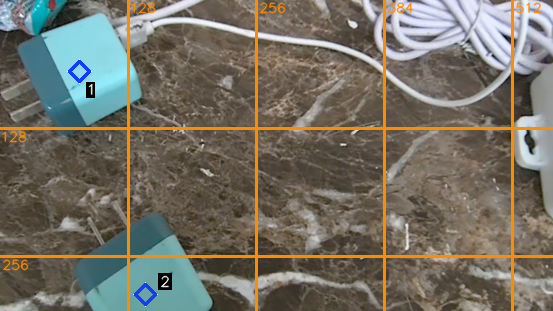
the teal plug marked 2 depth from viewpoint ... 6.3in
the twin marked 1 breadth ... 1.7in
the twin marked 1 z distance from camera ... 7.4in
